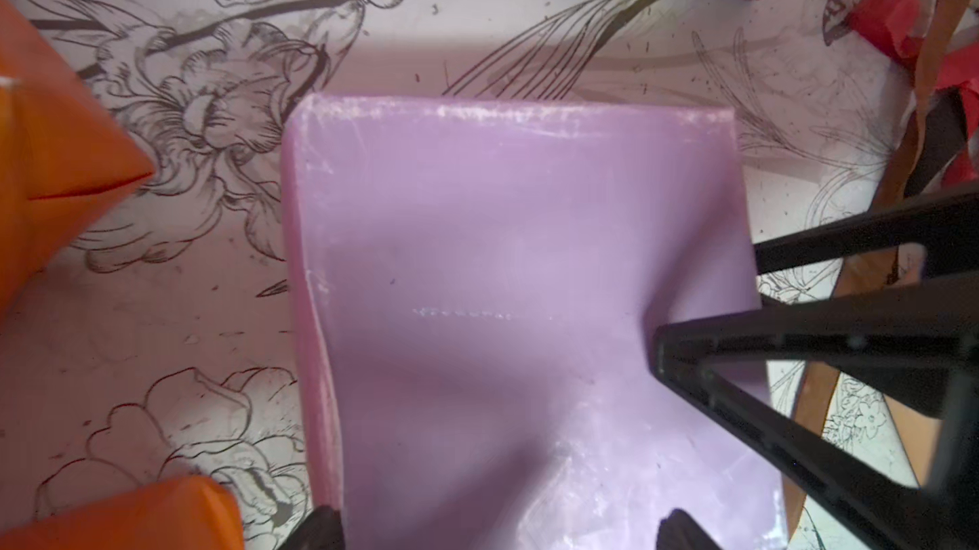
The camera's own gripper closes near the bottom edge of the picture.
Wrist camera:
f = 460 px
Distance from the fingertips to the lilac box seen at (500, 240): 6 cm.
